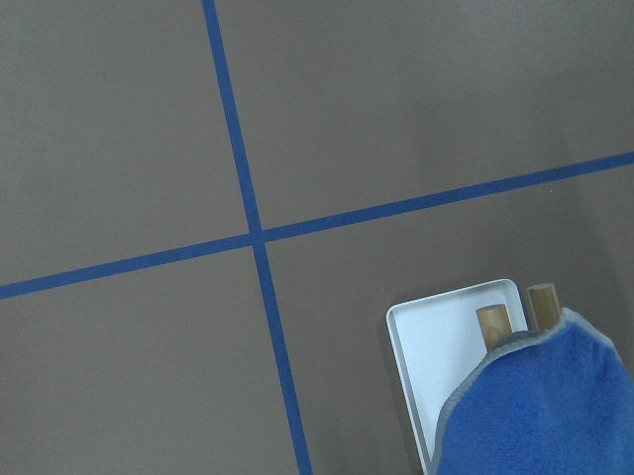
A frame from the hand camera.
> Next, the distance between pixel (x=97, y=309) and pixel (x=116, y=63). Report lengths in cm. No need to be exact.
20 cm
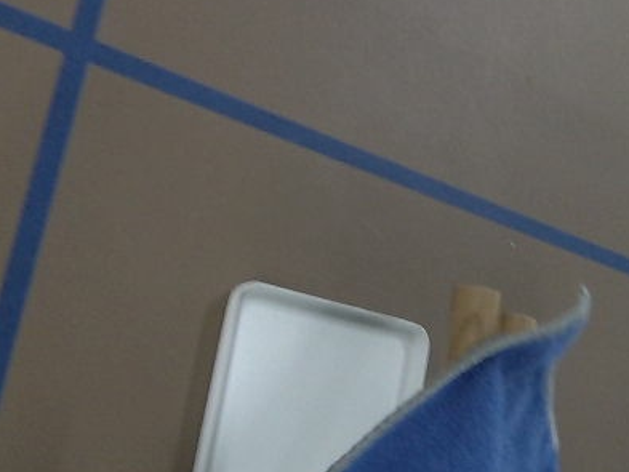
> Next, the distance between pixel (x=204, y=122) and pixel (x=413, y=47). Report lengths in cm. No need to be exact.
13 cm
